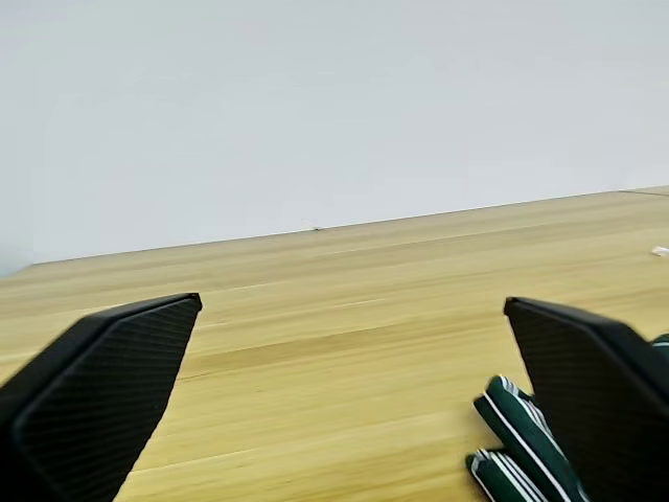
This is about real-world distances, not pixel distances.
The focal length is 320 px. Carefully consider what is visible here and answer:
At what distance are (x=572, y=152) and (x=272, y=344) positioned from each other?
0.75 meters

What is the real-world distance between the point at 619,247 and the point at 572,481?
446 millimetres

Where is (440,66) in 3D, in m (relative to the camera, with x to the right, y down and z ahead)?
(0.186, -0.379, 0.583)

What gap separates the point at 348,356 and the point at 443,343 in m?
0.09

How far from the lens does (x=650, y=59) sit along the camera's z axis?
619mm

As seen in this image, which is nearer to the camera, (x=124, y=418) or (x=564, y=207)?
(x=124, y=418)

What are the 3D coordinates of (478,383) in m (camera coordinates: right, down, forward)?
(0.107, 0.086, 0.244)

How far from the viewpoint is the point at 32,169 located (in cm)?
56.6

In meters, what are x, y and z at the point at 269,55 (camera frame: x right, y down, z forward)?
(-0.121, -0.373, 0.546)

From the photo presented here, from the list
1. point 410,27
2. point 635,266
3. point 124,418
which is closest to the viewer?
point 124,418

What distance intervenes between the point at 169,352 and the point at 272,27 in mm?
629

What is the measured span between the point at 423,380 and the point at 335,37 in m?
0.58

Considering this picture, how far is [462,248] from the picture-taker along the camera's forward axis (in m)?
0.51

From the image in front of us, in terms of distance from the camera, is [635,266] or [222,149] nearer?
[635,266]

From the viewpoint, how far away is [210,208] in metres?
0.63

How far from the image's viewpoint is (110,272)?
0.55 meters

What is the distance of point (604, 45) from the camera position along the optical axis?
0.60m

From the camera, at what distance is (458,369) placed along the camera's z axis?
26.0cm

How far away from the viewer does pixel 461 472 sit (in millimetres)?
180

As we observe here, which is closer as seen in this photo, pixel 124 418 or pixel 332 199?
pixel 124 418

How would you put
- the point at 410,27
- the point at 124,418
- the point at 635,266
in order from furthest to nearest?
the point at 410,27 > the point at 635,266 > the point at 124,418

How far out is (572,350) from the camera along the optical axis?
0.07 m

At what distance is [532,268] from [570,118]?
17.31 inches
